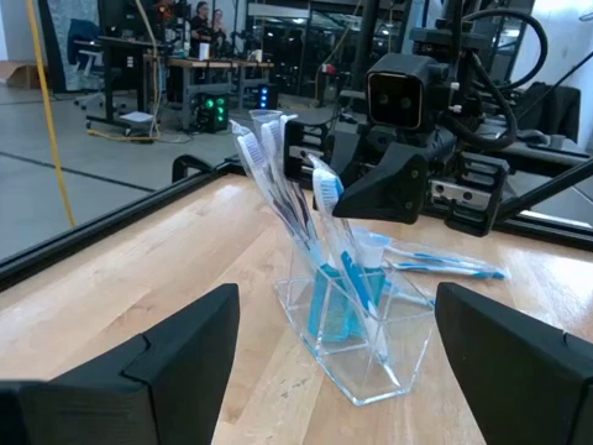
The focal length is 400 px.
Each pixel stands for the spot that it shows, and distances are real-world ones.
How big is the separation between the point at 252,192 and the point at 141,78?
3.522m

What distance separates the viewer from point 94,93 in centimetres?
421.1

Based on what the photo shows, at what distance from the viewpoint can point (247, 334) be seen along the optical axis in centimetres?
35.9

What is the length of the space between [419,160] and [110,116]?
12.329 feet

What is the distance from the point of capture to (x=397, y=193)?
28.5 cm

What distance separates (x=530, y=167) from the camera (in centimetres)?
109.0

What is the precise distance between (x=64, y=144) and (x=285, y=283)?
3365 mm

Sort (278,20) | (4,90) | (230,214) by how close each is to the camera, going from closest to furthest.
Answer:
(230,214)
(278,20)
(4,90)

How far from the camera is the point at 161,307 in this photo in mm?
375

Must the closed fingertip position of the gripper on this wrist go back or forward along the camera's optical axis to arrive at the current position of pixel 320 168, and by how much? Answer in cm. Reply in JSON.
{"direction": "forward", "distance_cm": 15.3}

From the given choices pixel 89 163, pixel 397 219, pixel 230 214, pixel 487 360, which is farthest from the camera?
pixel 89 163

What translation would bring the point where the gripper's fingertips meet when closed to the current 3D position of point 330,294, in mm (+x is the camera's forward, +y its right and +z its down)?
(224, 18, 40)

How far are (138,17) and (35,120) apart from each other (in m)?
1.360

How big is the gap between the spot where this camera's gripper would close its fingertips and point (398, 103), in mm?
227

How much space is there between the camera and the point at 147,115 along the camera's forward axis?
3.508m

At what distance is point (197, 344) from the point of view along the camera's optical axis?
76mm

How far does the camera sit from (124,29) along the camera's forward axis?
3381mm

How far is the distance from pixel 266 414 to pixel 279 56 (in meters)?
4.135

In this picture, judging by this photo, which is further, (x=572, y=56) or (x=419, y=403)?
(x=572, y=56)

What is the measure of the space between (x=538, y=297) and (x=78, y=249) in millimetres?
539

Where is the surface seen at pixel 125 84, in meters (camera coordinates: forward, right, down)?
(3.682, -1.574, -1.267)

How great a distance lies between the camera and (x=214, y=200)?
2.042ft

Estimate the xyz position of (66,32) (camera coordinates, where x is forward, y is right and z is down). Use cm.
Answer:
(398.8, -230.1, -189.4)

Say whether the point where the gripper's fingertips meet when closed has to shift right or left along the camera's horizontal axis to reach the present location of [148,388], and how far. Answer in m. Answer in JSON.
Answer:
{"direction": "left", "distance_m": 0.032}

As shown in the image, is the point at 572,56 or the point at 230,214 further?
the point at 572,56

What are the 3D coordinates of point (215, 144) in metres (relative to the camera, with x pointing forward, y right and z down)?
(3.632, -0.731, -0.709)

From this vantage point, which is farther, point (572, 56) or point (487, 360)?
point (572, 56)
